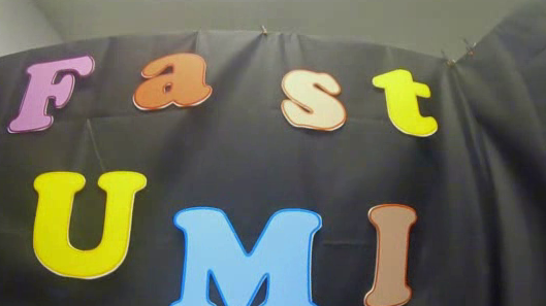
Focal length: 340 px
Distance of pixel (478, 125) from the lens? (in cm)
97.7 cm.

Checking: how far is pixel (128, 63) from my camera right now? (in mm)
963 mm.

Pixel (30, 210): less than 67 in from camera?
Yes.

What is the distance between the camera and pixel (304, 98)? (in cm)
93.6 cm.

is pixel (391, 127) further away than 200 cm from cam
No.

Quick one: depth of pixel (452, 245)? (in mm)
795 mm.

